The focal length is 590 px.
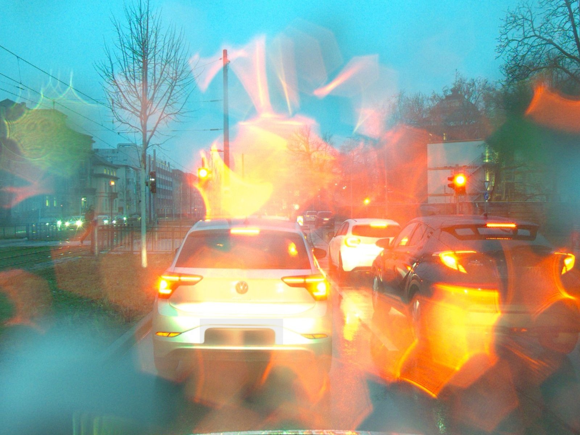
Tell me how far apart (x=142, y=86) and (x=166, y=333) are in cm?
1046

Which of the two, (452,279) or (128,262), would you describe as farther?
(128,262)

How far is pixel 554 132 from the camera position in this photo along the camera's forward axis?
14478 mm

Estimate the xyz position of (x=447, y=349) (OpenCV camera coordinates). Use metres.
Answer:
(1.67, 1.33, 6.21)

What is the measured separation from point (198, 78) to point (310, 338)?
1081 cm

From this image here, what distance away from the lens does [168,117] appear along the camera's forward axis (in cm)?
1425

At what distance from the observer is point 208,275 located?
203 inches

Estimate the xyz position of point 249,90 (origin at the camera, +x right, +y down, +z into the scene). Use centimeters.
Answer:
(-216, -651, 3129)

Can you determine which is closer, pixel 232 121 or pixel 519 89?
pixel 519 89

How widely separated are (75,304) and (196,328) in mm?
4697

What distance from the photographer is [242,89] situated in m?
31.2

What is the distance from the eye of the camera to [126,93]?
13992 mm

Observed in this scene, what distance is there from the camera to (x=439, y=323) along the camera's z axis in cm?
616

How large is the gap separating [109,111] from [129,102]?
63 cm

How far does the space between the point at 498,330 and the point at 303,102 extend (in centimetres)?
6054

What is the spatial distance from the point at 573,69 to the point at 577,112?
3.27ft

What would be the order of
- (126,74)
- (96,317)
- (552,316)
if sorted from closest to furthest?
(552,316)
(96,317)
(126,74)

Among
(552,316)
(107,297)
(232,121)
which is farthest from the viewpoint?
(232,121)

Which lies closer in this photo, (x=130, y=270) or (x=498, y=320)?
(x=498, y=320)

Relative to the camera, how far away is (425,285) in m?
6.31

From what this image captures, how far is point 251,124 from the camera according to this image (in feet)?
104

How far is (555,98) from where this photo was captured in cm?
1439

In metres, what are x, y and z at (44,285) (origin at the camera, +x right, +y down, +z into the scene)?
(-4.88, 1.29, 11.57)
